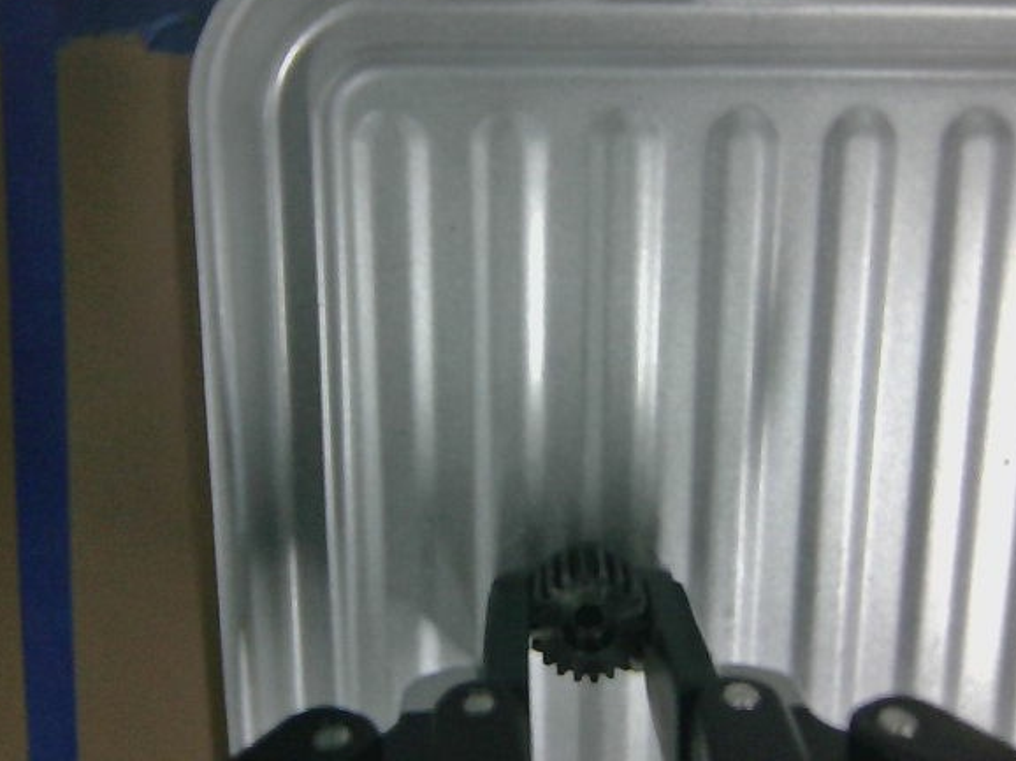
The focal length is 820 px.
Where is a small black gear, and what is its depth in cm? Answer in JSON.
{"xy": [589, 598], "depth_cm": 14.9}
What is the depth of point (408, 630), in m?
0.160
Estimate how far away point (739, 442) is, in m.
0.152
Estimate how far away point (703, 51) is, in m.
0.137
